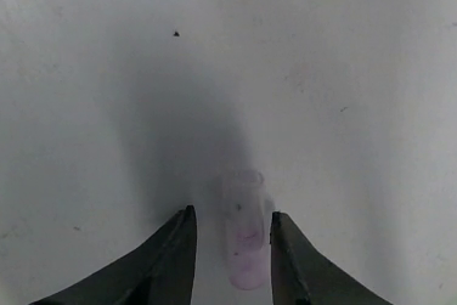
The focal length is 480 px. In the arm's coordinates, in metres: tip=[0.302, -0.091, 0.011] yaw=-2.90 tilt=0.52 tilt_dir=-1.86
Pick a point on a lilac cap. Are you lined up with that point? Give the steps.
Lilac cap: at (243, 233)
Going straight down, the gripper lands at: (228, 210)
Error right in the image ≈ 0.005 m
Error up in the image ≈ -0.009 m
Image right, in the arm's axes = (cos(yaw), sin(yaw)) = (cos(-2.90), sin(-2.90)) = (-0.971, -0.239)
Image up, in the arm's axes = (-sin(yaw), cos(yaw)) = (0.239, -0.971)
Move = error right × image right + error up × image up = 0.005 × (-0.971, -0.239) + (-0.009) × (0.239, -0.971) = (-0.007, 0.008) m
Goal = tip + move = (0.302, -0.091) + (-0.007, 0.008) = (0.295, -0.083) m
Length of the move = √((-0.007)² + 0.008²) = 0.011 m
Lined up (within 0.02 m)? 0.011 < 0.02, so yes
